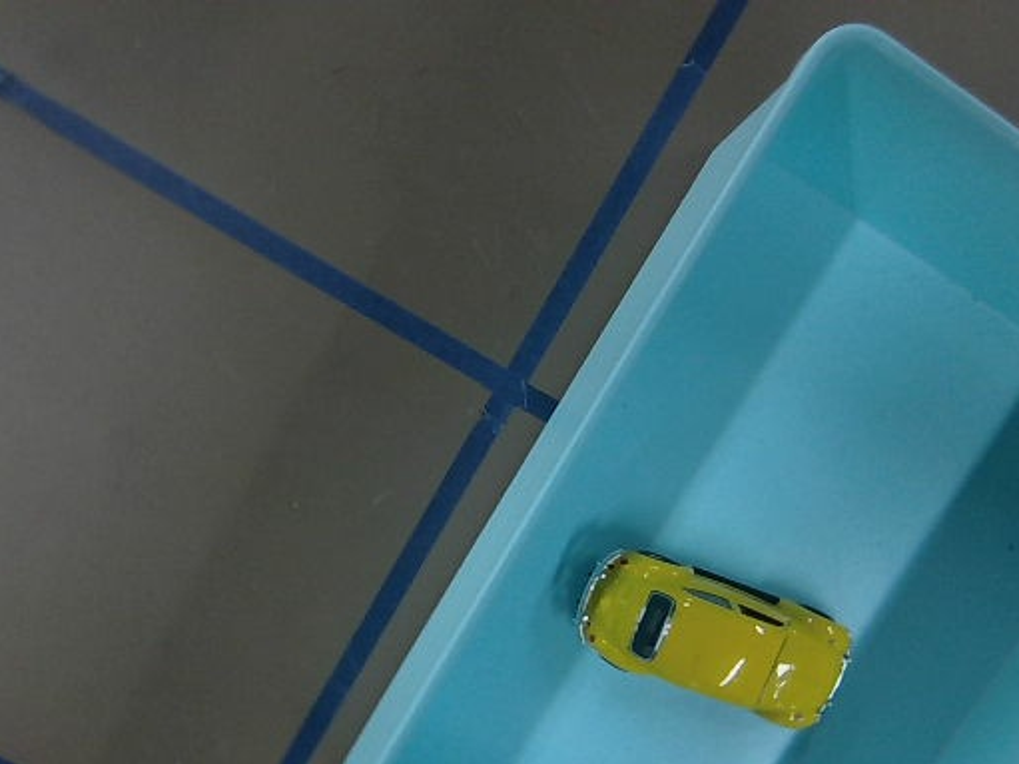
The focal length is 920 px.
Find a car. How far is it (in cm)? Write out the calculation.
Pixel: (754, 649)
Edges: (585, 591), (841, 681)
Size in the image = √((841 - 585)² + (681 - 591)²) = 271 px
Real size ≈ 10.7 cm
Depth = focal length · real size / size in the image = 920 · 10.7 / 271 = 36.3 cm
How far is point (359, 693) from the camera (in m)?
0.38
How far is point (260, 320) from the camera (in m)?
0.35
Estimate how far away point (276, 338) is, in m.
0.35
